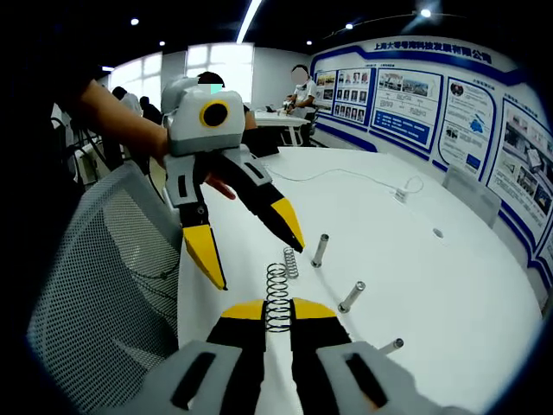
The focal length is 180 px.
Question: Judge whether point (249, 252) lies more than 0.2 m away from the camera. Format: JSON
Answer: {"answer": true}

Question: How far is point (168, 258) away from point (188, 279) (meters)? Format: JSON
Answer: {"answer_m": 0.084}

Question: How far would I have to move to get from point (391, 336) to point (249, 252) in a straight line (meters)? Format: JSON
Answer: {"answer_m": 0.253}

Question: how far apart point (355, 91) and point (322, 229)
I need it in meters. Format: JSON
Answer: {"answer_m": 3.381}

